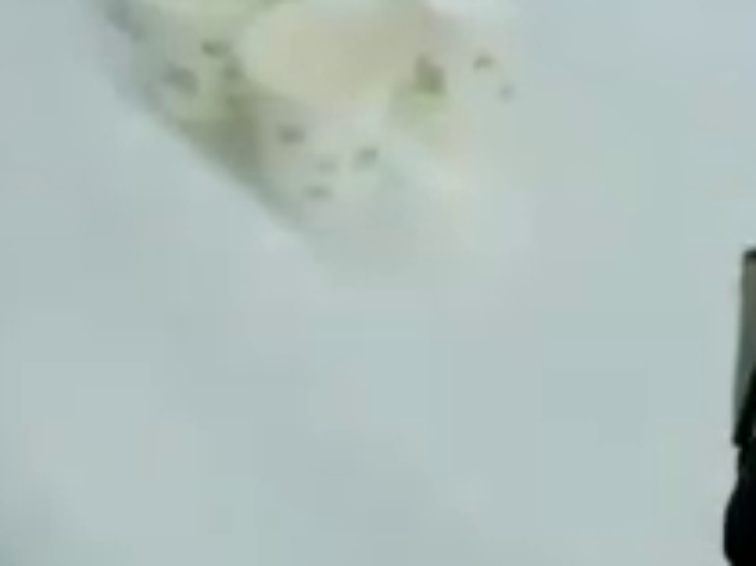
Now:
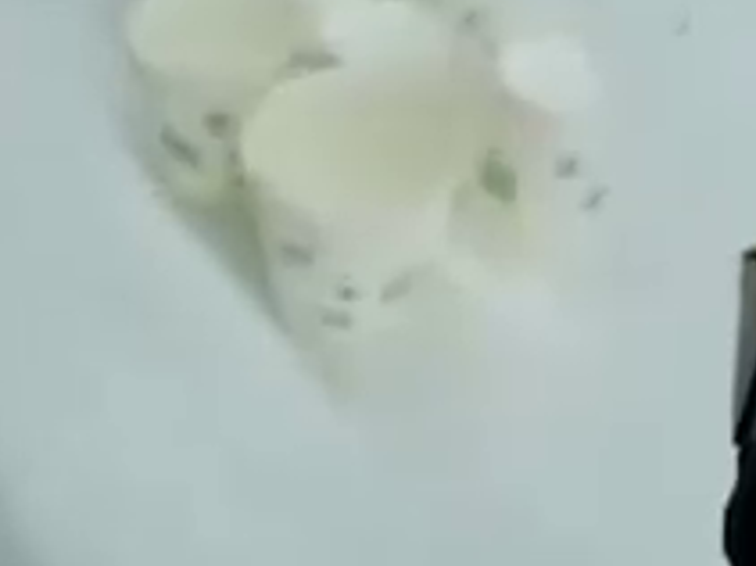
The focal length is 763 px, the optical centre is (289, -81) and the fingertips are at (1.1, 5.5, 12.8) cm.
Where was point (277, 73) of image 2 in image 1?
[254, 7]
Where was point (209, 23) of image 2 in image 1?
out of view
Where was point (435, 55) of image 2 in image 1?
out of view
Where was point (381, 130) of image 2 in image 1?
[341, 40]
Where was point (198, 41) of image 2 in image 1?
out of view
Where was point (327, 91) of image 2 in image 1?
[296, 14]
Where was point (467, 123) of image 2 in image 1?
[401, 34]
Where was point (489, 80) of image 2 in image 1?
[416, 4]
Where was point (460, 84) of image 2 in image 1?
[393, 8]
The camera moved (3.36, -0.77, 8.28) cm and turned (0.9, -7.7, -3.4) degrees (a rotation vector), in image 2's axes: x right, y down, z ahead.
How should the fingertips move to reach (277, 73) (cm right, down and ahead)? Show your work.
Match in image 1: (254, 7)
Lens distortion: small
With the camera's turn undone = (254, 7) rotated by (-0.9, 7.7, 3.4) degrees = (351, 20)
Disparity in x = 351 - 277 = 74 px
Pixels from centre = 351 - 289 = 62 px
Depth = (focal length * move right - pixels from centre * move ahead) / disparity = (763 * 3.36 - 62 * 8.28) / 74 = (2563.68 - 513.36) / 74 = 2050.32 / 74 = 27.7 cm
Right of the camera = (x - centre x) * depth / focal length = (277 - 289) * 27.7 / 763 = -0.4 cm
Down from the camera = (y - centre y) * depth / focal length = (73 - (-81)) * 27.7 / 763 = 5.6 cm
Offset = (right, down, depth) - fingertips = (-0.4, 5.6, 27.7) - (1.1, 5.5, 12.8) = (-1.5, 0.1, 14.9) cm
Between the fingers? no
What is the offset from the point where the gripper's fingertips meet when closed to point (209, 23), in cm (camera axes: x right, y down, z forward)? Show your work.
Match in image 1: out of view, so can't triangulate
Depth by eye: about 29.7 cm
Right of the camera = (x - centre x) * depth / focal length = (209 - 289) * 29.7 / 763 = -3.1 cm
Down from the camera = (y - centre y) * depth / focal length = (23 - (-81)) * 29.7 / 763 = 4.0 cm
Offset = (right, down, depth) - fingertips = (-3.1, 4.0, 29.7) - (1.1, 5.5, 12.8) = (-4.2, -1.5, 16.9) cm
Between the fingers? no
